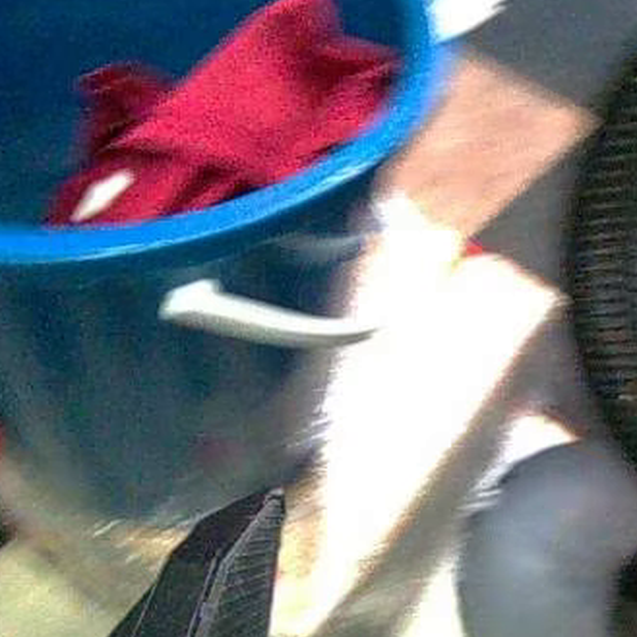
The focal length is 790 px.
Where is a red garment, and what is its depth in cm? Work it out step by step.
Location: (289, 88)
Endpoints: (84, 166), (385, 47)
Size in the image = √((385 - 84)² + (166 - 47)²) = 324 px
Real size ≈ 16.5 cm
Distance = focal length · real size / size in the image = 790 · 16.5 / 324 = 40.2 cm
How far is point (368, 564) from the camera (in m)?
0.534
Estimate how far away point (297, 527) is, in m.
0.533
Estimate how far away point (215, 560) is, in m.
0.087
